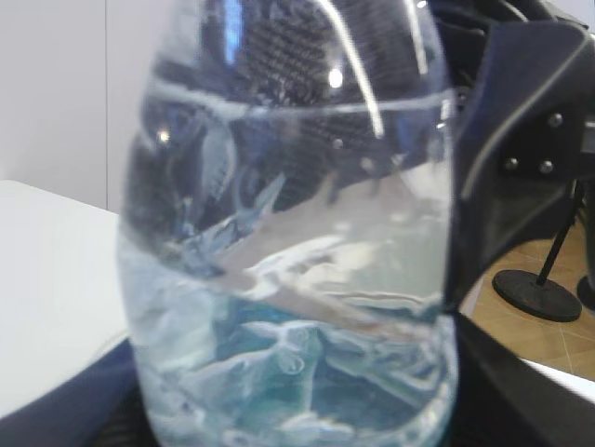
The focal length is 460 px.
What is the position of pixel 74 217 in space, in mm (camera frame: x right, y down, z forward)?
(-432, 19, 891)

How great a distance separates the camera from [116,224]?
889mm

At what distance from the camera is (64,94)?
1.082 m

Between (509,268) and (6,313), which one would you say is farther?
(509,268)

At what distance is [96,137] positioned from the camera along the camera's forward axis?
1.213m

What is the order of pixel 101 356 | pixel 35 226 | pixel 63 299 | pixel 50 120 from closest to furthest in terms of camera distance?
1. pixel 101 356
2. pixel 63 299
3. pixel 35 226
4. pixel 50 120

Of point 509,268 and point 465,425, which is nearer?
point 465,425

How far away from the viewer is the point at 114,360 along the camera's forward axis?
0.289 feet

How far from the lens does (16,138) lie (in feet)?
3.278

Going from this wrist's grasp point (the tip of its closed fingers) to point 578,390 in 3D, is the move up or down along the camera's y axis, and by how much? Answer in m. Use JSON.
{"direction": "down", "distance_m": 0.216}

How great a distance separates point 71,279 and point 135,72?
75.9 cm

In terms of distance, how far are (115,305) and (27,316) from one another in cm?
10.9

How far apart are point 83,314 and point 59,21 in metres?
0.711

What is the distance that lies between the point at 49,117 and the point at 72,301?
58.5 centimetres

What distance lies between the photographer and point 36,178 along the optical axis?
3.533 feet

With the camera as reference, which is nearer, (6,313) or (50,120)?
(6,313)

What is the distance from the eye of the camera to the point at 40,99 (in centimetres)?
102.8

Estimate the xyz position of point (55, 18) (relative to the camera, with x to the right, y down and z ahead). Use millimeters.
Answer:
(-529, -413, 1006)

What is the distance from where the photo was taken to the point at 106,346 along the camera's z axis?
1.919 feet

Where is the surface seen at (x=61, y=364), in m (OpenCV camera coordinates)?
(-0.280, 0.186, 0.548)

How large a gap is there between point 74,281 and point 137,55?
78.2 centimetres

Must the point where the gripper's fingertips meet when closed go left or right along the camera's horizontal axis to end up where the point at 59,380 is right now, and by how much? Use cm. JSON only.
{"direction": "left", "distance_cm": 27.3}

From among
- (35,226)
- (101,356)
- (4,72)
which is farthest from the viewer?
(4,72)

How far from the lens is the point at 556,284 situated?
246.3 centimetres

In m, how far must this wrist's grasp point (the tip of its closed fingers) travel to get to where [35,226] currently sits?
0.862

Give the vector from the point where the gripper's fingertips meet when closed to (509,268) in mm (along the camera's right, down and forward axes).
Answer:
(1200, 313, 2495)

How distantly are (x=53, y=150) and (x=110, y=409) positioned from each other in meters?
1.179
